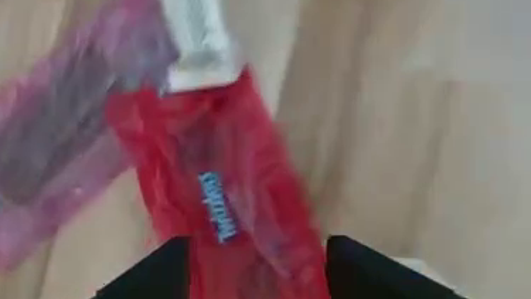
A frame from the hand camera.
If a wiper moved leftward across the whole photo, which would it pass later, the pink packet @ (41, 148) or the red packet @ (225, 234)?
the pink packet
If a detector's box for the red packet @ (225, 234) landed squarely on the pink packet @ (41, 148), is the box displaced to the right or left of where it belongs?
left
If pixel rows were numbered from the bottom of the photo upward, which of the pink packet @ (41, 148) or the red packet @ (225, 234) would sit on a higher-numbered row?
the pink packet
